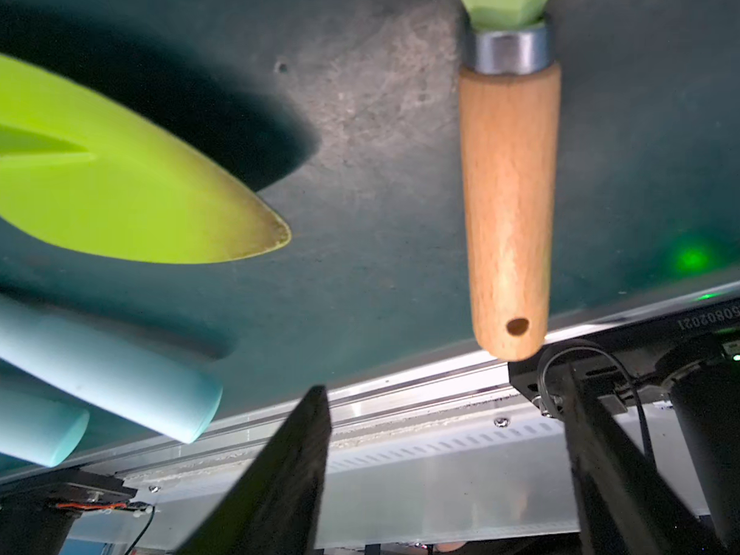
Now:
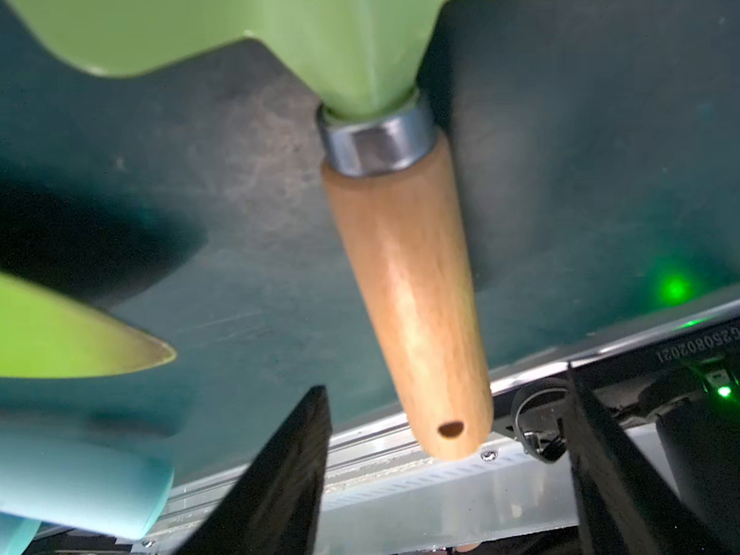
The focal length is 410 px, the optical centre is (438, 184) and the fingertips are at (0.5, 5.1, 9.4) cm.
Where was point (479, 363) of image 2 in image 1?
[548, 270]
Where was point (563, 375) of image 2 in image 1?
[589, 337]
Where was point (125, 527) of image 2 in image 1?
[180, 431]
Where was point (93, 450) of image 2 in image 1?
[156, 359]
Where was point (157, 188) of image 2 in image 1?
[299, 93]
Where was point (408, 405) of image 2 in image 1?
[485, 300]
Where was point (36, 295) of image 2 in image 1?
[190, 172]
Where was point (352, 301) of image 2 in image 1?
[424, 226]
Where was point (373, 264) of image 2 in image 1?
[491, 153]
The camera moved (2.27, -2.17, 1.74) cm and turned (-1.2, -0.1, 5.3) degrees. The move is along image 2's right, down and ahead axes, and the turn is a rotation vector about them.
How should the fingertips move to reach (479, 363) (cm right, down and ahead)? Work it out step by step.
In image 1: (548, 270)
Lens distortion: small
Corrected for the turn = (548, 270) rotated by (1.2, 0.1, -5.3) degrees = (555, 251)
Parallax in y = 251 - 363 = -112 px
Pixels from centre = 251 - 184 = 67 px
Depth = (focal length · move down - pixels from centre · move ahead) / parallax = (410 · (-2.17) - 67 · 1.74) / (-112) = (-889.7 - 116.58) / (-112) = -1006.28 / (-112) = 9.0 cm
Right of the camera ≈ 0.9 cm
Down from the camera ≈ 3.7 cm
Offset = (right, down, depth) - fingertips = (0.9, 3.7, 9.0) - (0.5, 5.1, 9.4) = (0.4, -1.4, -0.4) cm
Is that point where the fingertips would close? maybe
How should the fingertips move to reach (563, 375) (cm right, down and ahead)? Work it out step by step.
In image 1: (589, 337)
Lens distortion: small
Corrected for the turn = (589, 337) rotated by (1.2, 0.1, -5.3) degrees = (602, 313)
Parallax in y = 313 - 375 = -62 px
Pixels from centre = 313 - 184 = 129 px
Depth = (focal length · move down - pixels from centre · move ahead) / parallax = (410 · (-2.17) - 129 · 1.74) / (-62) = (-889.7 - 224.46) / (-62) = -1114.16 / (-62) = 18.0 cm
Right of the camera ≈ 5.4 cm
Down from the camera ≈ 7.8 cm
Offset = (right, down, depth) - fingertips = (5.4, 7.8, 18.0) - (0.5, 5.1, 9.4) = (4.9, 2.7, 8.6) cm
Is that point where the fingertips would close? no
